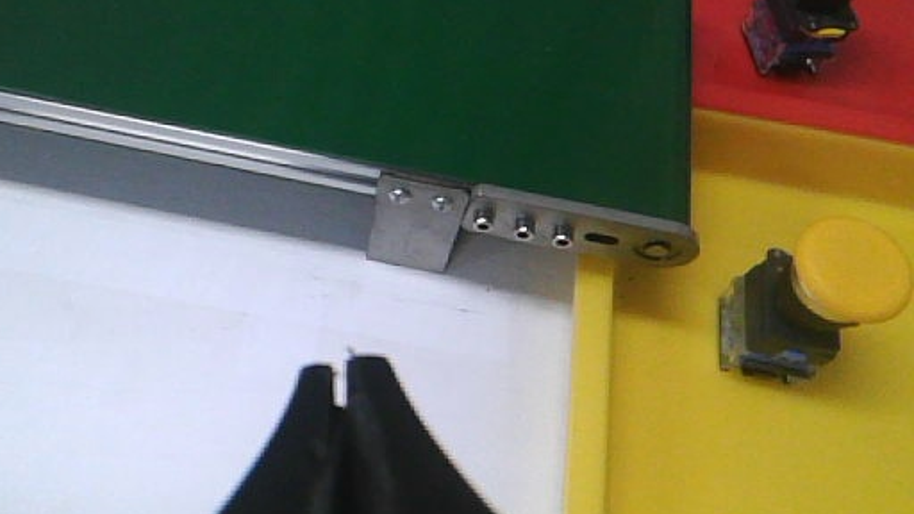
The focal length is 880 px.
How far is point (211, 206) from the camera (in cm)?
38.2
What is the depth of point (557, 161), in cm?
31.9
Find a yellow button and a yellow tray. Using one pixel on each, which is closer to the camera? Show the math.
Yellow button: pixel (852, 272), depth ≈ 29.4 cm
Yellow tray: pixel (754, 500), depth ≈ 32.8 cm
Comparison: 29.4 < 32.8
Closer to the camera: yellow button
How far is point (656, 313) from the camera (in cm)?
36.5
